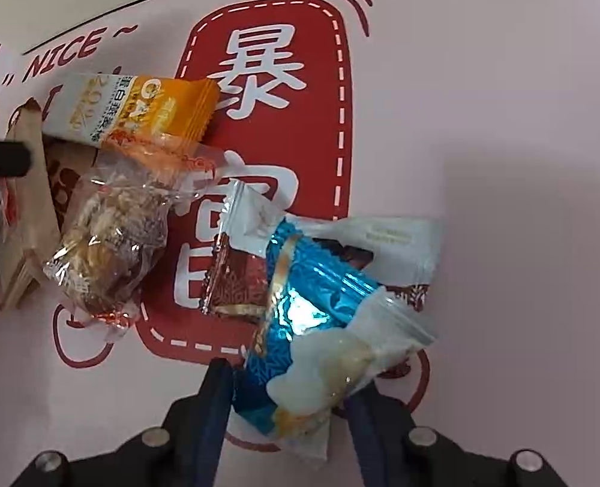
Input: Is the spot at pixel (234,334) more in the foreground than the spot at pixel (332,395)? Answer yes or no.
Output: No
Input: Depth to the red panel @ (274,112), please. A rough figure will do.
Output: 161 mm
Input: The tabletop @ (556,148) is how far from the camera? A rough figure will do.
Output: 135 mm
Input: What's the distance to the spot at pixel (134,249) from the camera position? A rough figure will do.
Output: 125 mm
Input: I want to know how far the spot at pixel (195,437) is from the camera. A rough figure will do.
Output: 73 mm
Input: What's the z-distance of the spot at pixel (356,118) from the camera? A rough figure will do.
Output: 153 mm
